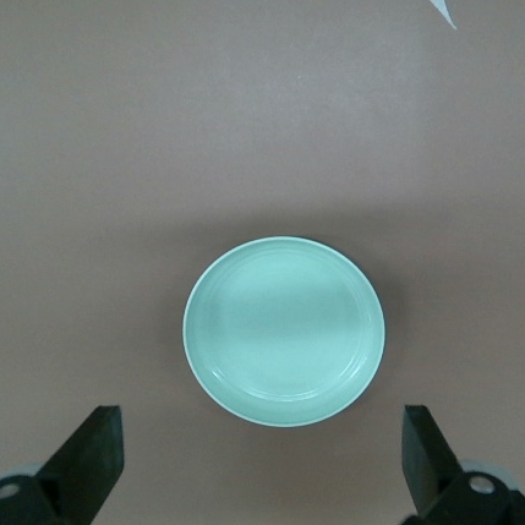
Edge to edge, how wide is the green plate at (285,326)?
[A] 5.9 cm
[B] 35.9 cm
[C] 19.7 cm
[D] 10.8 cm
C
